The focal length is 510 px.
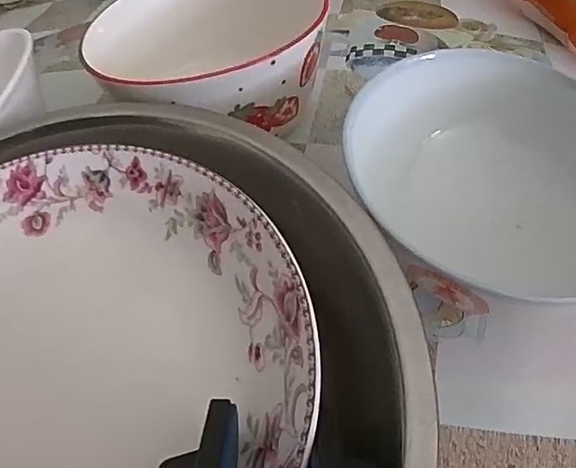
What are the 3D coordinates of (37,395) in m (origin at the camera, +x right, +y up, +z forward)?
(-0.087, -0.055, 0.154)

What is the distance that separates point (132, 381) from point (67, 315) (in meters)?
0.040

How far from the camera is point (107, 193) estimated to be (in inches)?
7.02

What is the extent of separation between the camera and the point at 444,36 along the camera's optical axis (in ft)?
0.950

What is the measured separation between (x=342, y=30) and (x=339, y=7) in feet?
0.106

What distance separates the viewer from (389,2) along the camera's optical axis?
319mm

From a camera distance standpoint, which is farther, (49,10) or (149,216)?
(49,10)

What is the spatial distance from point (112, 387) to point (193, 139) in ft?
0.289

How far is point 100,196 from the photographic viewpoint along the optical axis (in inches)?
7.05

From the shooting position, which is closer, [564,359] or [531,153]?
[564,359]

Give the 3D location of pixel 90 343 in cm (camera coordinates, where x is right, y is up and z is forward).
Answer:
(-6.9, -3.7, 16.4)

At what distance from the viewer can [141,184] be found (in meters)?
0.174

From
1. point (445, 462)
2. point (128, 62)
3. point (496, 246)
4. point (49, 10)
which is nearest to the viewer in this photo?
point (445, 462)

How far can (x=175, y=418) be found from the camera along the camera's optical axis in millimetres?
142

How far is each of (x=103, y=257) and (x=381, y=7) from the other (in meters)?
0.249

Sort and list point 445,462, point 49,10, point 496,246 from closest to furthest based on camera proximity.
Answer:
point 445,462, point 496,246, point 49,10

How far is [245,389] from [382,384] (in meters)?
0.042

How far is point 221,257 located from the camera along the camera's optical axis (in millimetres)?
158

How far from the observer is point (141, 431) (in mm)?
142

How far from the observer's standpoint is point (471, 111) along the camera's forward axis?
194 mm

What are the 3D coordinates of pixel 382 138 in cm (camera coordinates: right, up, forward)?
(3.4, 3.4, 17.7)

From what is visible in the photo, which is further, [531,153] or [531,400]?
[531,153]

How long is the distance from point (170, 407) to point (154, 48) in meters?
0.190
